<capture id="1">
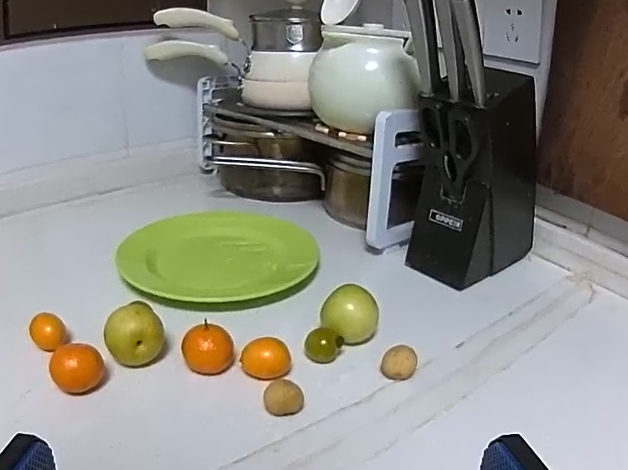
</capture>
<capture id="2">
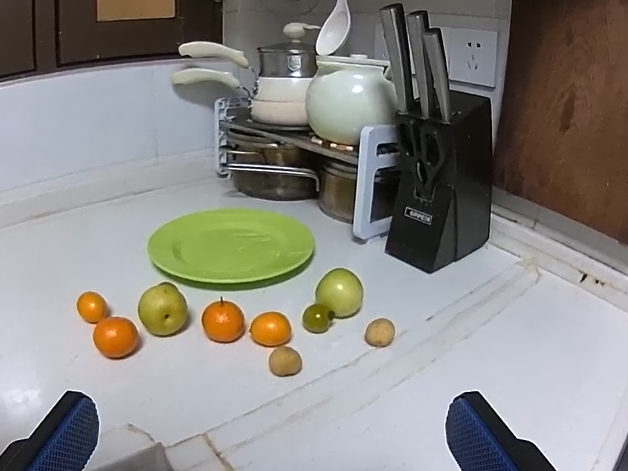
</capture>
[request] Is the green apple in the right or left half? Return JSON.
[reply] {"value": "left"}
